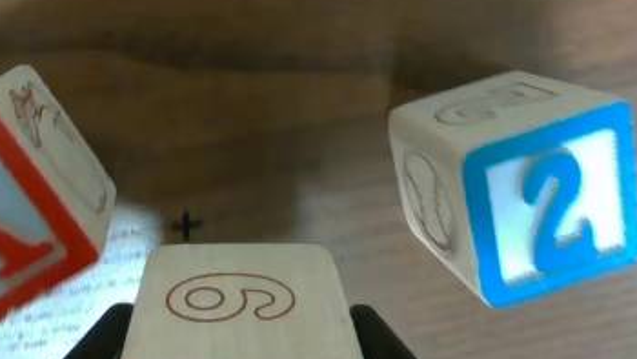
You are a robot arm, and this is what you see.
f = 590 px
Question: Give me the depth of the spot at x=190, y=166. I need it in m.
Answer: 0.115 meters.

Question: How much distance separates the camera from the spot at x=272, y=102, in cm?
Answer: 11.5 centimeters.

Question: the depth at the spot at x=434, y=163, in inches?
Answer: 4.1 inches.

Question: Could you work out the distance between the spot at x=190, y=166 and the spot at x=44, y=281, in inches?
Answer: 1.5 inches.

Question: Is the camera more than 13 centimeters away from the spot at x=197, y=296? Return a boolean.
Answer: False

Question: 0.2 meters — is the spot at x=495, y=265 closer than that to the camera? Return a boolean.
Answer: True

